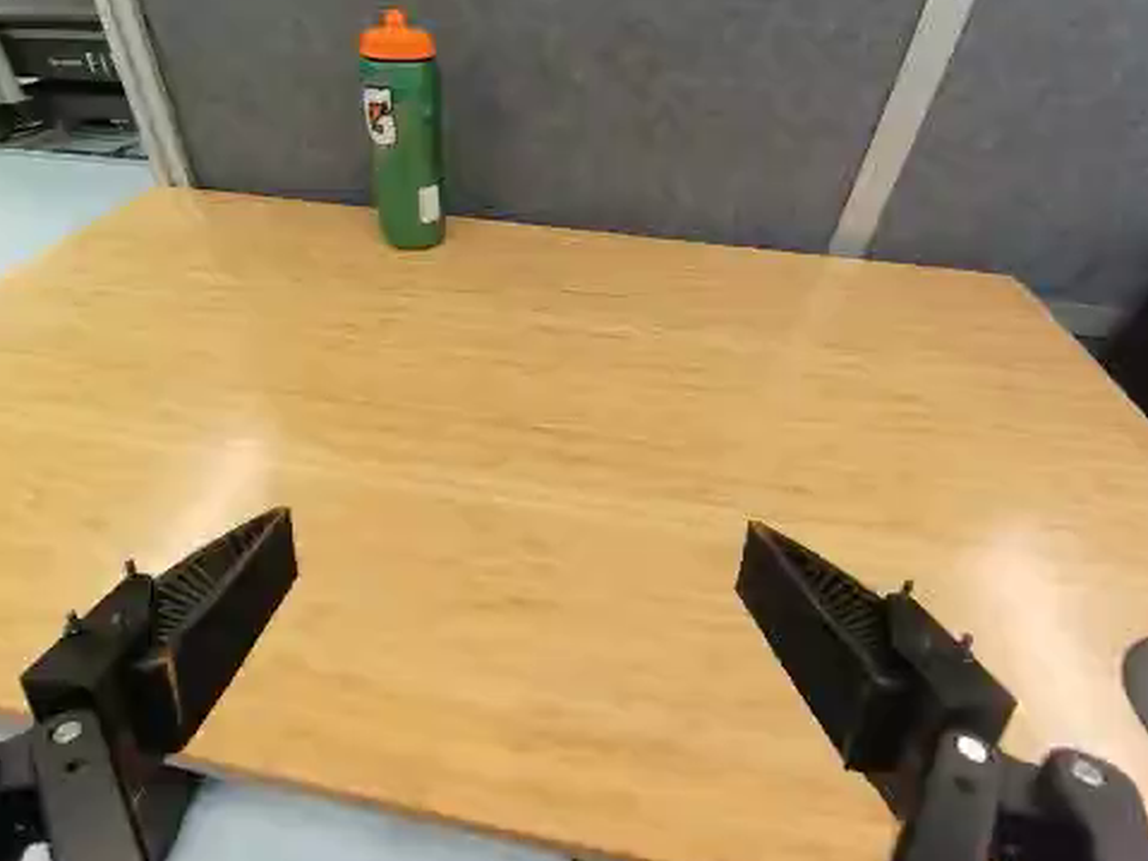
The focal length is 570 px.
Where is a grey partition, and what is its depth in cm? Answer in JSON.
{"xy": [689, 20], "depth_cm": 56.1}
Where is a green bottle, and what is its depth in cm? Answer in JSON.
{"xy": [403, 140], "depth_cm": 55.6}
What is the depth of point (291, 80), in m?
0.660
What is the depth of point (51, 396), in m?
0.431
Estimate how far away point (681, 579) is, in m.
0.332
